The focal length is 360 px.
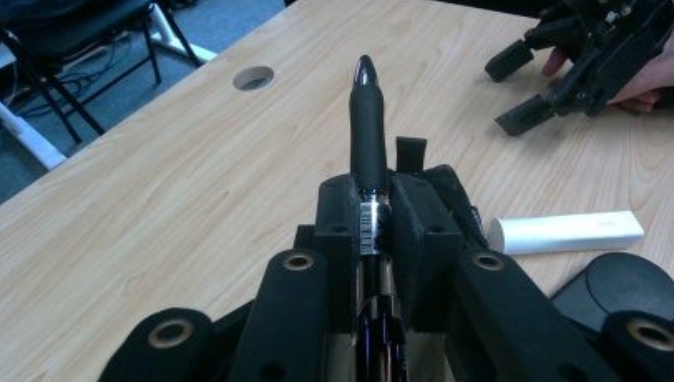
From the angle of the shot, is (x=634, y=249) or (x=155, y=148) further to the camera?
(x=155, y=148)

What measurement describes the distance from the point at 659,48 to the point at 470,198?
6.44 inches

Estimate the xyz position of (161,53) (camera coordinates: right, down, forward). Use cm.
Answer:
(-83.7, -65.4, 172.3)

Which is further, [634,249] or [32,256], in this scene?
[32,256]

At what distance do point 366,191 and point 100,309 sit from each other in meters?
0.250

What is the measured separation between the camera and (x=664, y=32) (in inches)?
9.80

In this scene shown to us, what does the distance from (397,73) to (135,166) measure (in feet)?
0.952

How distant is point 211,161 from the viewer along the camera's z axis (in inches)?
13.72

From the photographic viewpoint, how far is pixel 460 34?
43.1 centimetres

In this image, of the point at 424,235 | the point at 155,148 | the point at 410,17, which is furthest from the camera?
the point at 410,17

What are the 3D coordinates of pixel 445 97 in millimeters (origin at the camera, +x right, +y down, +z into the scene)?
(109, -94, 362)

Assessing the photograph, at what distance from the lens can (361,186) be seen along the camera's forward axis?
0.401ft

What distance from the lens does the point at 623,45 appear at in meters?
0.246

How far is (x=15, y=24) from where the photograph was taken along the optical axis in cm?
101.6

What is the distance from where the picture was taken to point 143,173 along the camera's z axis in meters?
0.352

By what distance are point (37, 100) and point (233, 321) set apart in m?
2.142

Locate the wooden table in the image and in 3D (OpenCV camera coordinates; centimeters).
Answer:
(153, 211), at (-16.2, 1.8, 31.8)

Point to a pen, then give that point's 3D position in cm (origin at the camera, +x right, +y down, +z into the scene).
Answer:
(369, 120), at (1.2, -2.7, 13.8)

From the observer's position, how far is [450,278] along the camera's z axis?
7.9 centimetres
